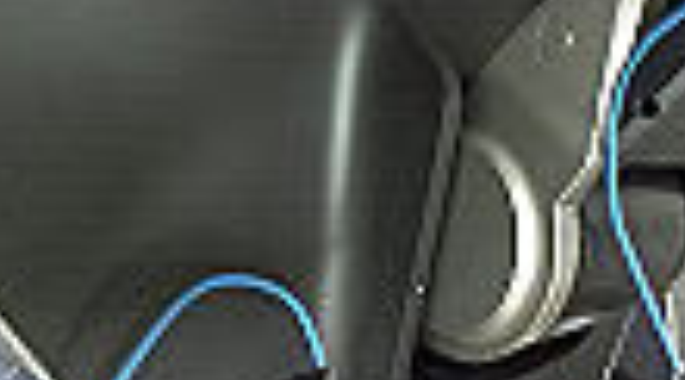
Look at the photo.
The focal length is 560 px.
<question>how far away is the surface at (395, 370) from the camera in this shot</question>
<answer>29.9 cm</answer>
<question>Depth of the surface at (681, 115) from the viewer?</question>
<answer>22.7 cm</answer>
<question>From the camera, how far is the surface at (245, 345)?</question>
<answer>27.9 cm</answer>
<question>camera to the surface at (146, 96) distance pls</question>
<answer>23.2 cm</answer>
<question>How far does the camera sit from the surface at (594, 21)?</question>
<answer>23.0 cm</answer>
<question>Not the pixel distance, the real one: how far is the surface at (245, 345) from the surface at (681, 115)?</question>
<answer>22.6 cm</answer>
